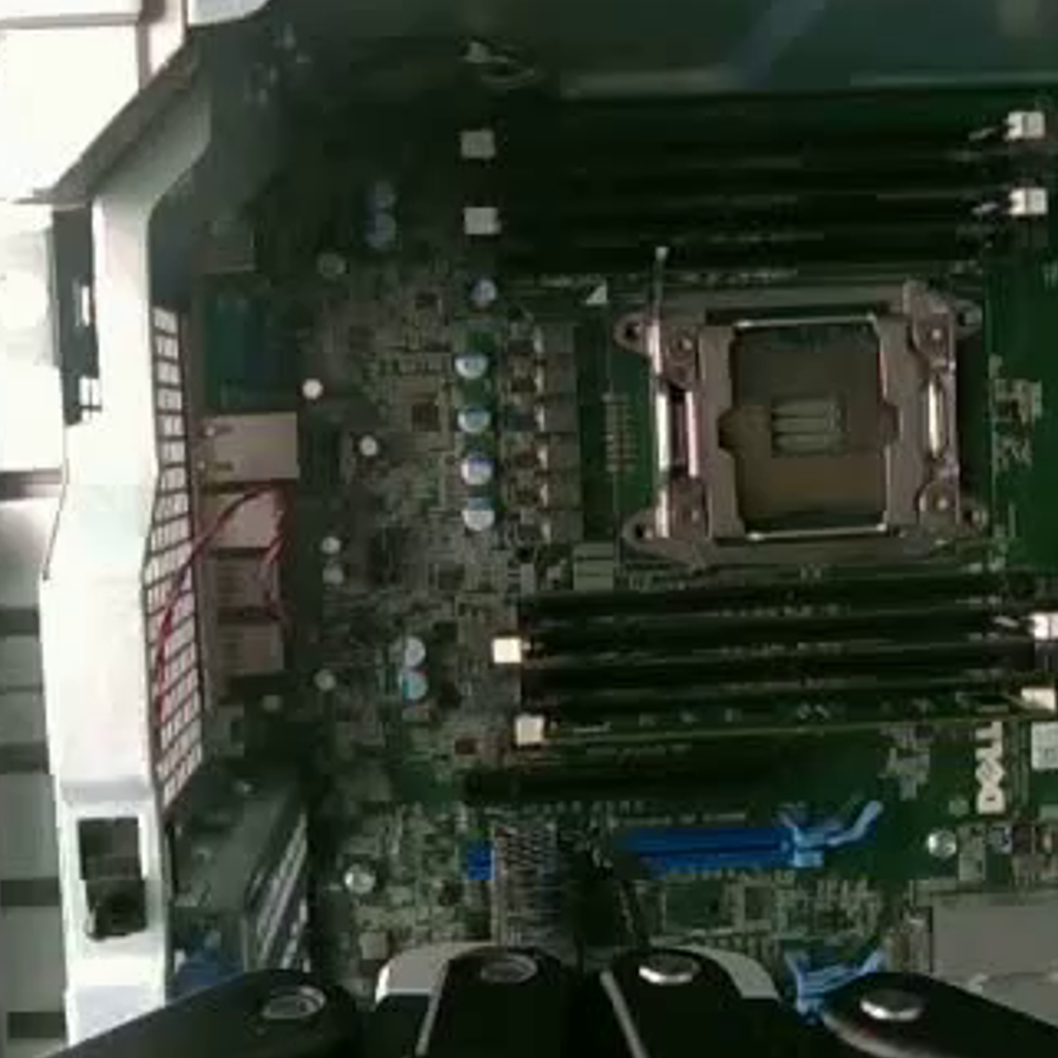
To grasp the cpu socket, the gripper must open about 8.4 cm.
